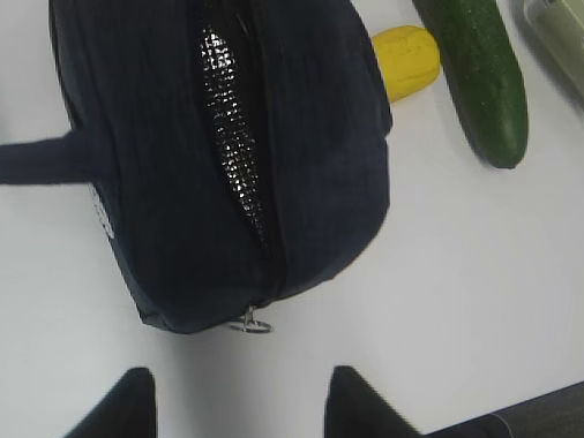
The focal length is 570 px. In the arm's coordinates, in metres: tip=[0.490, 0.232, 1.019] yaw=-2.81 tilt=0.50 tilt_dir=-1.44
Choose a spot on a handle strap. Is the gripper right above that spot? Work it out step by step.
Handle strap: pixel (54, 160)
Where the gripper would land: (191, 352)
Offset right in the picture ≈ -0.061 m
Offset up in the picture ≈ 0.079 m
Picture right, in the arm's axes = (cos(yaw), sin(yaw)) = (cos(-2.81), sin(-2.81)) = (-0.946, -0.326)
Picture up, in the arm's axes = (-sin(yaw), cos(yaw)) = (0.326, -0.946)
Move = offset right * picture right + offset up * picture up = -0.061 * (-0.946, -0.326) + 0.079 * (0.326, -0.946) = (0.083, -0.055) m
New position = tip + move = (0.490, 0.232) + (0.083, -0.055) = (0.573, 0.177) m
Distance to move = sqrt(0.083^2 + (-0.055)^2) = 0.100 m
Lined up (within 0.02 m)? 0.100 >= 0.02, so no
